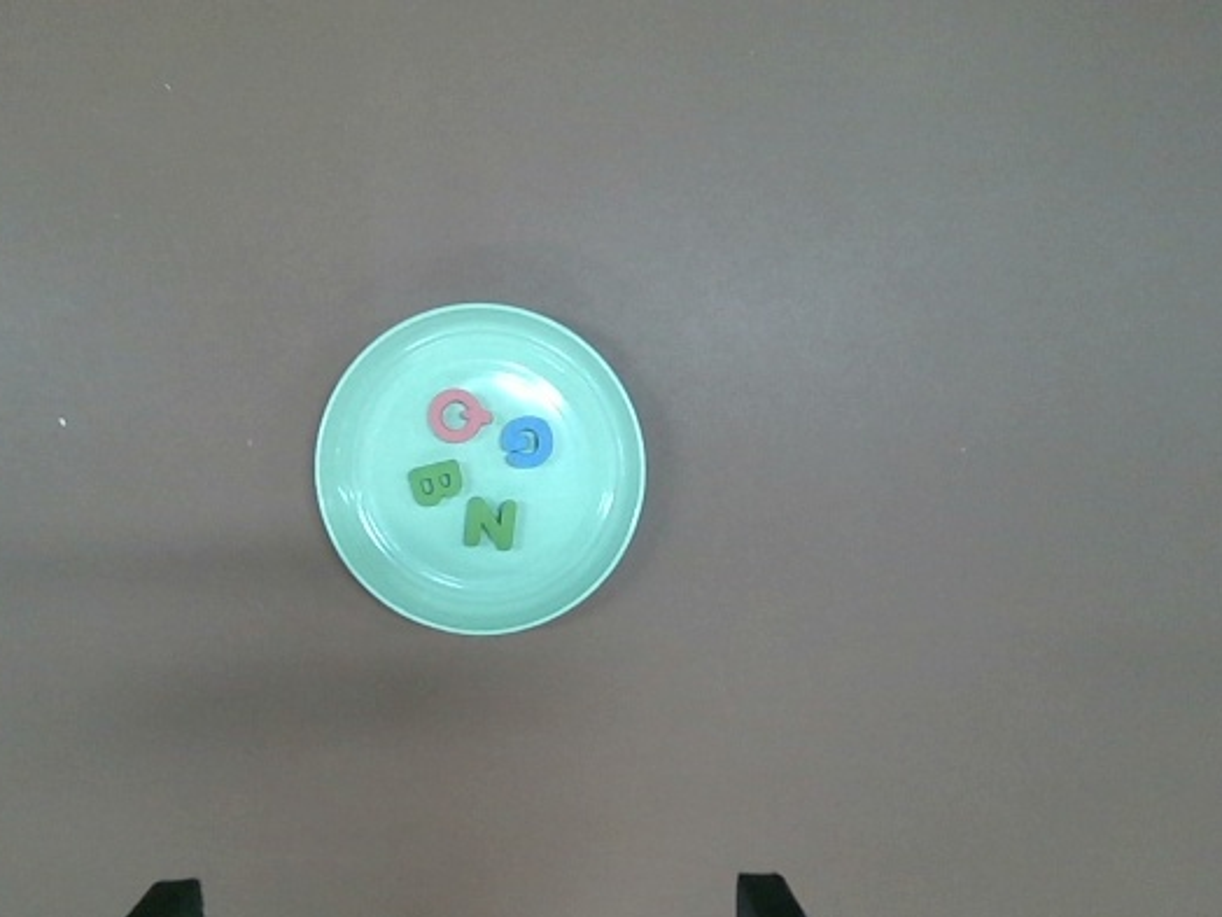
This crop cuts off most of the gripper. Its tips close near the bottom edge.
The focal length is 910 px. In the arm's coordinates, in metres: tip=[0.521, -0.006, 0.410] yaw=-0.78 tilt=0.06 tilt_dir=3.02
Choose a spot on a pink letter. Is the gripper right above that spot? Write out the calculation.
Pink letter: pixel (453, 414)
Going straight down, the gripper lands at: (536, 560)
Offset right in the picture ≈ -0.050 m
Offset up in the picture ≈ 0.091 m
Picture right, in the arm's axes = (cos(yaw), sin(yaw)) = (cos(-0.78), sin(-0.78)) = (0.711, -0.703)
Picture up, in the arm's axes = (-sin(yaw), cos(yaw)) = (0.703, 0.711)
Move = offset right × picture right + offset up × picture up = -0.050 × (0.711, -0.703) + 0.091 × (0.703, 0.711) = (0.028, 0.100) m
New position = tip + move = (0.521, -0.006) + (0.028, 0.100) = (0.549, 0.094) m
Length of the move = √(0.028² + 0.100²) = 0.104 m
Lined up (within 0.02 m)? 0.104 ≥ 0.02, so no
